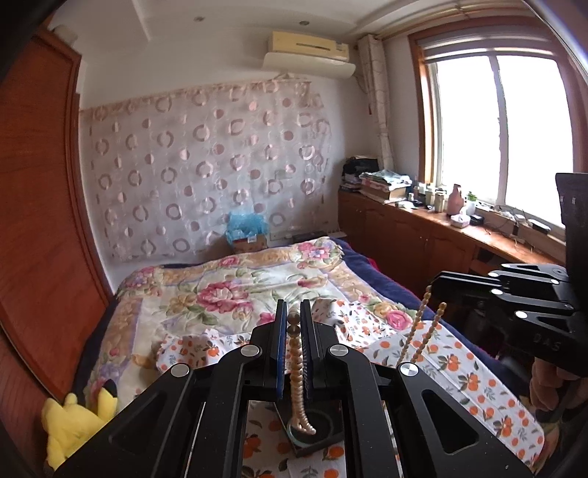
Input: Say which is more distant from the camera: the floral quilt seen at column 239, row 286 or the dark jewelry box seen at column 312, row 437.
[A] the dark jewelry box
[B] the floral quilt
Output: [B] the floral quilt
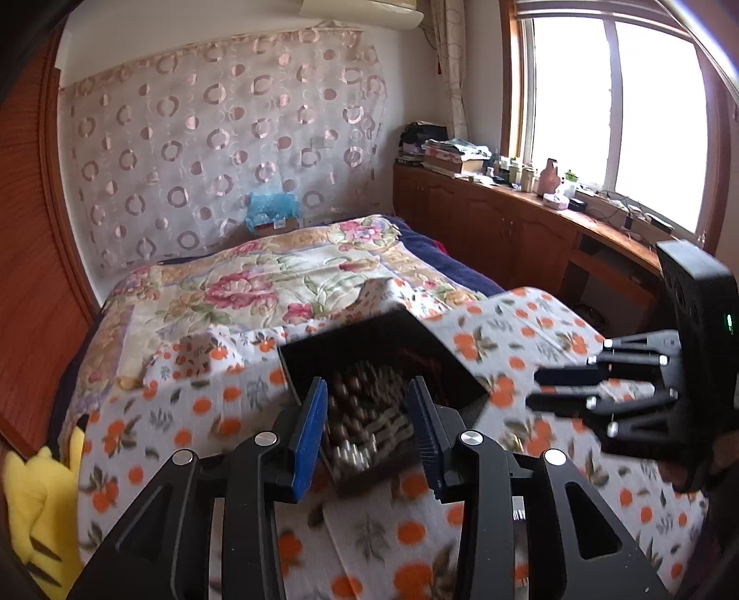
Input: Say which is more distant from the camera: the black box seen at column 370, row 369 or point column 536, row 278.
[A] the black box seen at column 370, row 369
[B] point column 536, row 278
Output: [B] point column 536, row 278
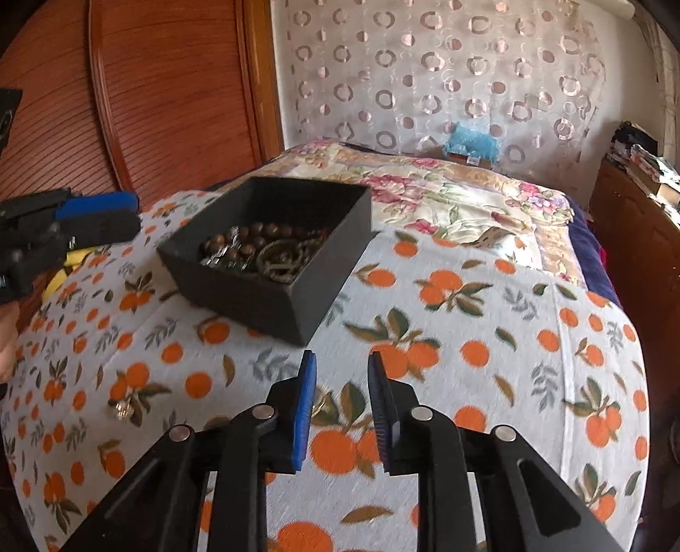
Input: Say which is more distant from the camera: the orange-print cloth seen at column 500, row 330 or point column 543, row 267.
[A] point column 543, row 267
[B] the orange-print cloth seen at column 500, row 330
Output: [A] point column 543, row 267
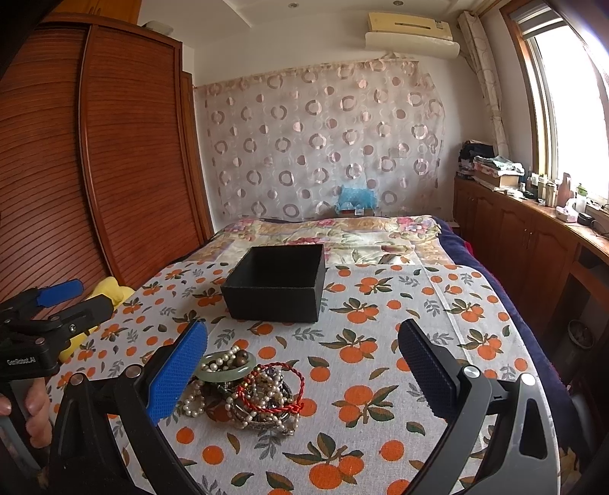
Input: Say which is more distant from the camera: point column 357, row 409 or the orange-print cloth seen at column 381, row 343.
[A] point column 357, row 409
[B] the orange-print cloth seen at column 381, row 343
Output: [B] the orange-print cloth seen at column 381, row 343
